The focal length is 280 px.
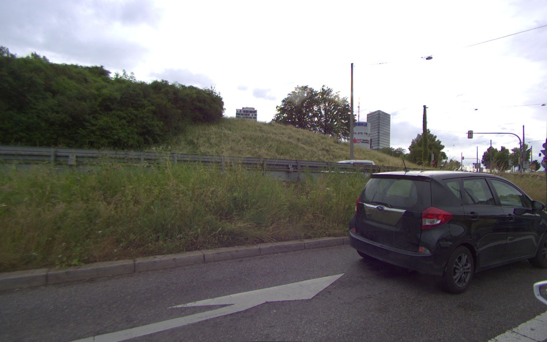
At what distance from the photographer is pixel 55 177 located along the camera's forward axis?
527 centimetres

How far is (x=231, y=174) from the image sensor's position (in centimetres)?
771

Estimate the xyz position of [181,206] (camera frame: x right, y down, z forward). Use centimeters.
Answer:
(-183, 63, 546)

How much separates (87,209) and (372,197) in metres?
4.95

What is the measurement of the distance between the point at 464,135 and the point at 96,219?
41.8 meters

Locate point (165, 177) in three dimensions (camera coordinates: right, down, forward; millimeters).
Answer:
(-2562, 88, 6543)

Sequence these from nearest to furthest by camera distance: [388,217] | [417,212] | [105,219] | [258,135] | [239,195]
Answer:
[417,212], [388,217], [105,219], [239,195], [258,135]

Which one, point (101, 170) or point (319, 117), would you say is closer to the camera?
point (101, 170)

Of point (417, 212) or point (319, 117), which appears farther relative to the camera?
point (319, 117)

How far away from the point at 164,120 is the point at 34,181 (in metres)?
21.1

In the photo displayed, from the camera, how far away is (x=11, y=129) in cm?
1713

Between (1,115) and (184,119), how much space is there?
1463cm

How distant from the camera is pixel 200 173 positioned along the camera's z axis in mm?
6880

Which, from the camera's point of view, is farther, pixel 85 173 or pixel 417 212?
pixel 85 173

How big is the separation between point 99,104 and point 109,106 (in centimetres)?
66

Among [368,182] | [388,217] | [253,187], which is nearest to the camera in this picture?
[388,217]

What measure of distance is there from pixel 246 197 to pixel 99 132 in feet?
59.6

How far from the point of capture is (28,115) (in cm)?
1766

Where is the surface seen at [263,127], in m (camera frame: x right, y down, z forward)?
(-1.51, -5.66, 36.05)

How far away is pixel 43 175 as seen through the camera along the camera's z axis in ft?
17.1

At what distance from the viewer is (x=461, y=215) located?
3.67 m

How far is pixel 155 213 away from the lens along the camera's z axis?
4.89 meters

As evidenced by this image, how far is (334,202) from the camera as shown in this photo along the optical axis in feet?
23.0
